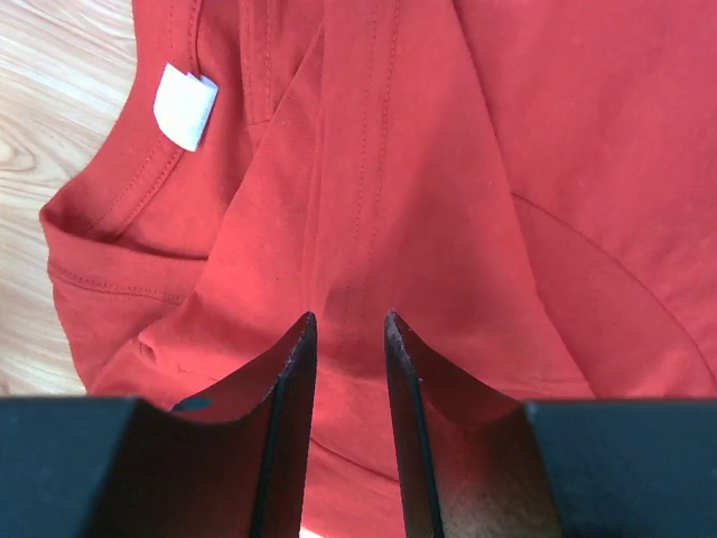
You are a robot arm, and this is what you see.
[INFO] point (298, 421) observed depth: 0.095 m
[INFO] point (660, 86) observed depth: 0.128 m
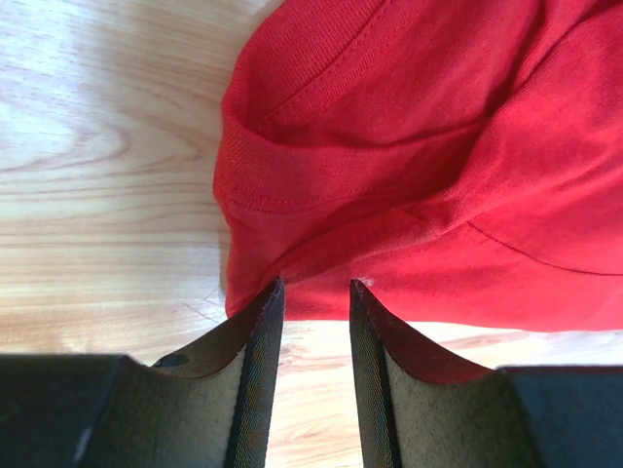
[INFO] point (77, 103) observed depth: 0.090 m
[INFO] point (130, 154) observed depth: 0.102 m
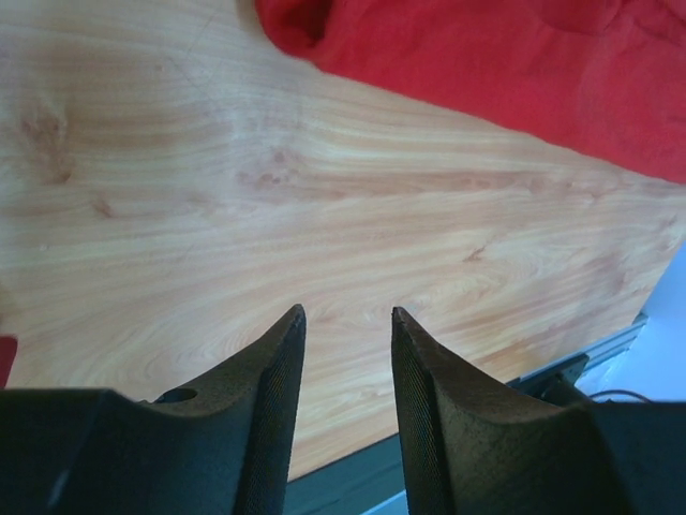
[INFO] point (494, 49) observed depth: 0.218 m
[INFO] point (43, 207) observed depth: 0.157 m
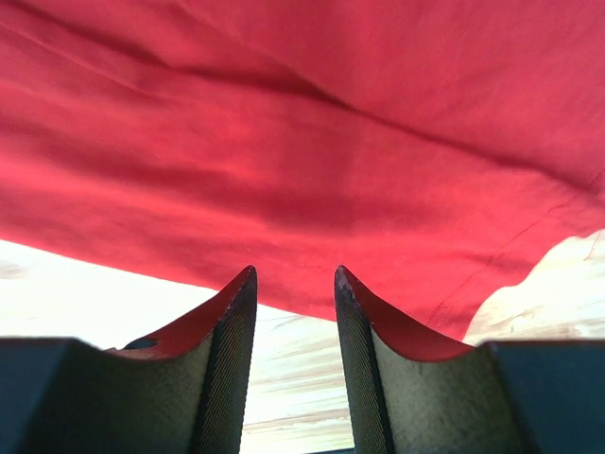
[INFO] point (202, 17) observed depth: 0.118 m
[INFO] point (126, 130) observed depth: 0.141 m
